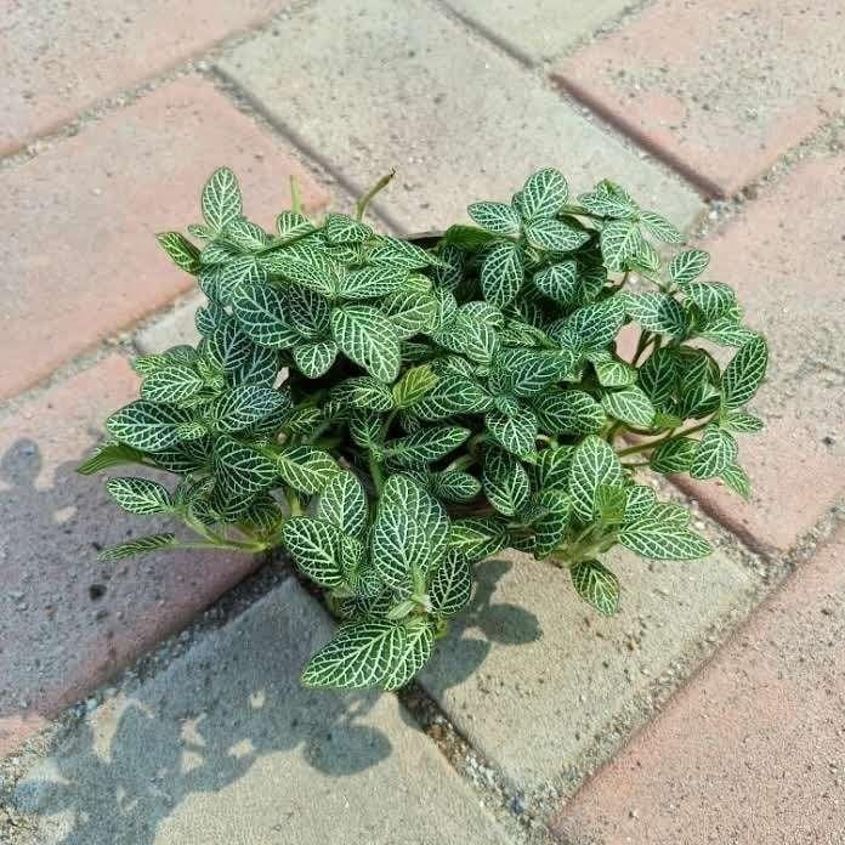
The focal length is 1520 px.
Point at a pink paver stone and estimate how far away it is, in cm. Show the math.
Location: (799, 353)
Edges: (781, 550), (806, 160)
Size in the image = √((806 - 781)² + (550 - 160)²) = 391 px
Actual size ≈ 18.2 cm
Depth = focal length · actual size / size in the image = 1520 · 18.2 / 391 = 70.8 cm
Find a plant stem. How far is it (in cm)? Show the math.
Location: (663, 438)
Edges: (618, 455), (714, 417)
Size in the image = √((714 - 618)² + (455 - 417)²) = 103 px
Actual size ≈ 3.9 cm
Depth = focal length · actual size / size in the image = 1520 · 3.9 / 103 = 57.6 cm
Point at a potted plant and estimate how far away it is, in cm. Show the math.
Location: (435, 406)
Edges: (80, 469), (765, 357)
Size in the image = √((765 - 80)² + (469 - 357)²) = 694 px
Actual size ≈ 24.5 cm
Depth = focal length · actual size / size in the image = 1520 · 24.5 / 694 = 53.7 cm
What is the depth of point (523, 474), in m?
0.533
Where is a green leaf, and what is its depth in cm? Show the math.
Location: (407, 533)
Edges: (404, 596), (409, 478)
Size in the image = √((409 - 404)² + (596 - 478)²) = 118 px
Actual size ≈ 3.9 cm
Depth = focal length · actual size / size in the image = 1520 · 3.9 / 118 = 50.2 cm
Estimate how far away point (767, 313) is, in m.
0.712
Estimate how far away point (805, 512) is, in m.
0.654
